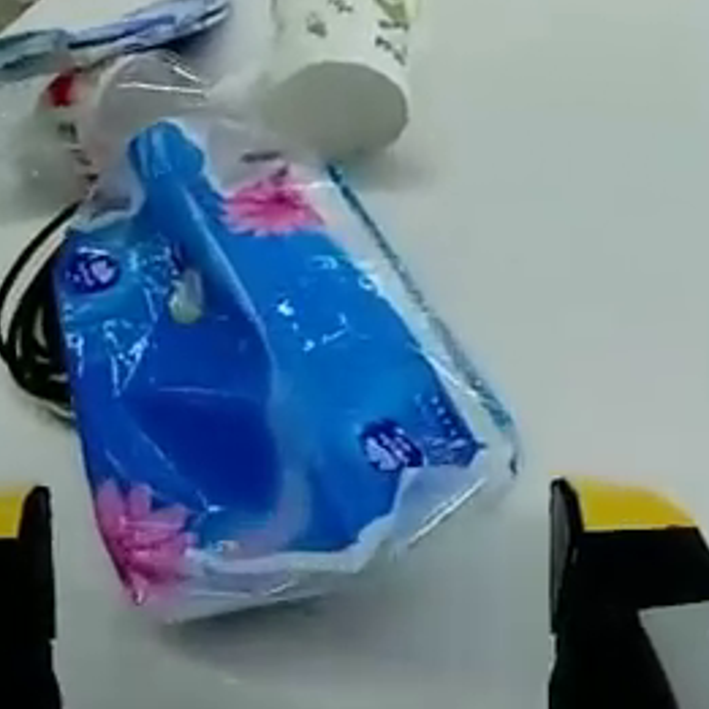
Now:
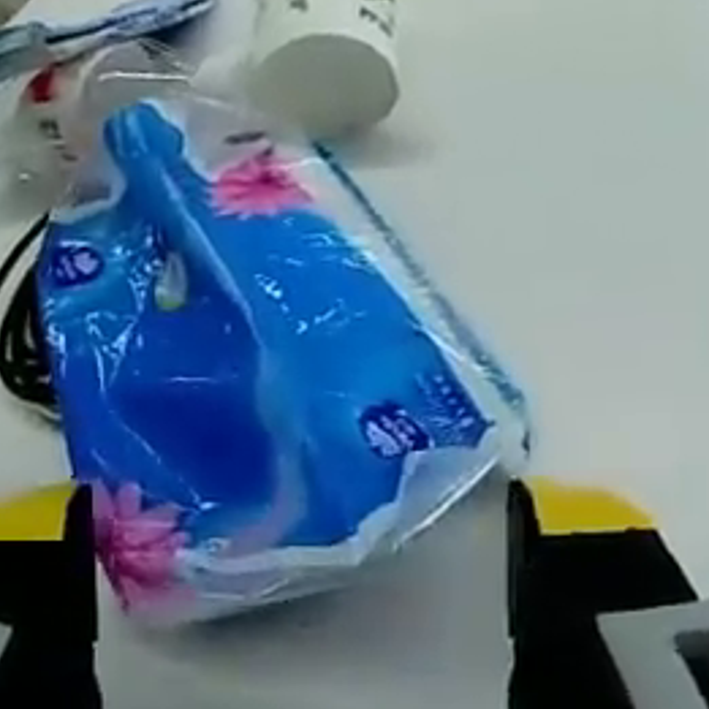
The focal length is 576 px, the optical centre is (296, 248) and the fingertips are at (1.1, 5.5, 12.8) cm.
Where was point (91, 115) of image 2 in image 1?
[110, 124]
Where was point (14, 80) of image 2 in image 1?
[33, 80]
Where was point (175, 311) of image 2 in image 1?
[191, 323]
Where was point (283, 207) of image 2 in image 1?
[297, 228]
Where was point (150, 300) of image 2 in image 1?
[165, 310]
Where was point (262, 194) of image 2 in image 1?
[276, 213]
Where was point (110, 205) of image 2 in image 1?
[128, 216]
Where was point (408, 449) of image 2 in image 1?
[404, 466]
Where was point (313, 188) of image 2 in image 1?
[325, 211]
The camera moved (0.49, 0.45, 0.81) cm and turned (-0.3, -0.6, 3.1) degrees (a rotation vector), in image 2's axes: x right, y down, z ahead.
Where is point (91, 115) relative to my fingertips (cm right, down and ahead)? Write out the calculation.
Same point in image 1: (110, 124)
Lens distortion: too large to triangulate
Depth by eye ~ 22.7 cm
Right of the camera ~ -8.7 cm
Down from the camera ~ -5.6 cm
From the fingertips = (right, down, depth) - fingertips = (-8.7, -5.6, 22.7) - (1.1, 5.5, 12.8) = (-9.8, -11.1, 9.9) cm
If I closed now, would that point be between the fingertips? no
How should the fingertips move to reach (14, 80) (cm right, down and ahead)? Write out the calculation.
Same point in image 1: (33, 80)
Lens distortion: too large to triangulate
Depth by eye ~ 23.9 cm
Right of the camera ~ -13.2 cm
Down from the camera ~ -7.9 cm
From the fingertips = (right, down, depth) - fingertips = (-13.2, -7.9, 23.9) - (1.1, 5.5, 12.8) = (-14.3, -13.4, 11.1) cm
If I closed now, would that point be between the fingertips? no
